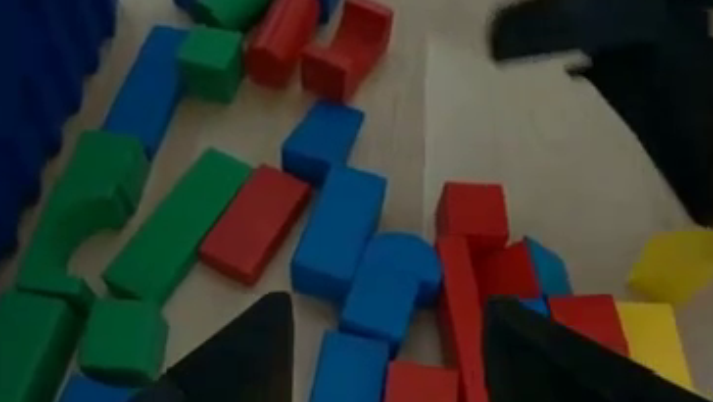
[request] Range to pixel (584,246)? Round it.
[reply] 34 cm
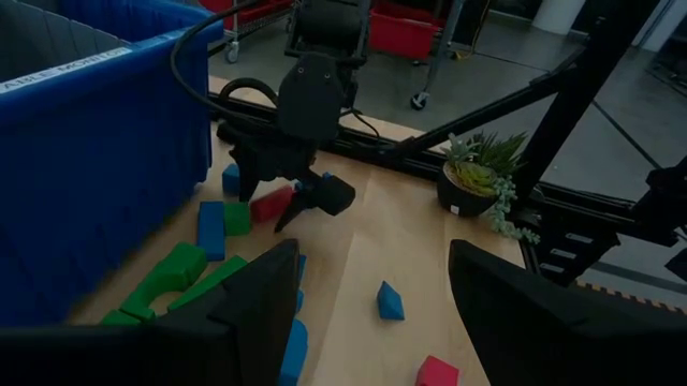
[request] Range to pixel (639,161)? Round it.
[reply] 272 cm
